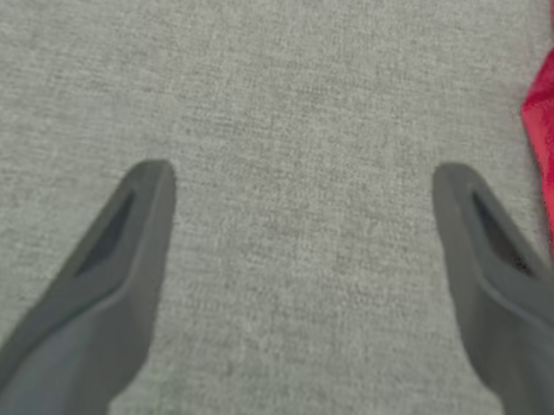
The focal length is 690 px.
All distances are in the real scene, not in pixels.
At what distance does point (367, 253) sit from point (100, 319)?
8.5 cm

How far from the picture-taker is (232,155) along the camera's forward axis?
0.169m

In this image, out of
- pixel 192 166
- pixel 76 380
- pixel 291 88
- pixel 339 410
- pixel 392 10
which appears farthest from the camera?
pixel 392 10

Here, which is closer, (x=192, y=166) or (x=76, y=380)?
(x=76, y=380)

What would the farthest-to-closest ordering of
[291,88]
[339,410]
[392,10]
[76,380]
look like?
1. [392,10]
2. [291,88]
3. [339,410]
4. [76,380]

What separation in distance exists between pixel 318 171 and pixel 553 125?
70mm

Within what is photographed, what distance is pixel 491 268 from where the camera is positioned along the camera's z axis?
0.078 meters

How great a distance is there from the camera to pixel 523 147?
186mm

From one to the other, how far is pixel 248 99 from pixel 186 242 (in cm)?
4.7

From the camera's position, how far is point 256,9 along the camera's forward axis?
20.6 centimetres

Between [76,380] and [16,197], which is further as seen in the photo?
[16,197]

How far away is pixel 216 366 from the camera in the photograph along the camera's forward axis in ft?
0.454

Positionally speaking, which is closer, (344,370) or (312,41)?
(344,370)

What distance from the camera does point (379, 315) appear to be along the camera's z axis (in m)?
0.149

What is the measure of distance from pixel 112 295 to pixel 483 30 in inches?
6.75

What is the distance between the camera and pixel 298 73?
190mm

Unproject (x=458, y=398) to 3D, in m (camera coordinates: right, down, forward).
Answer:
(0.037, 0.038, 0.141)

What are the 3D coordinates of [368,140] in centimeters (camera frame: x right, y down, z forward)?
(2.4, -1.8, 17.8)

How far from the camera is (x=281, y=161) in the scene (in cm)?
17.0

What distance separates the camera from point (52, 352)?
0.260 feet

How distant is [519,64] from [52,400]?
0.178 metres

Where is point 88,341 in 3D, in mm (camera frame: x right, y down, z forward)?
(-21, 15, 82)

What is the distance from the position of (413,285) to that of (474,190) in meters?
0.067
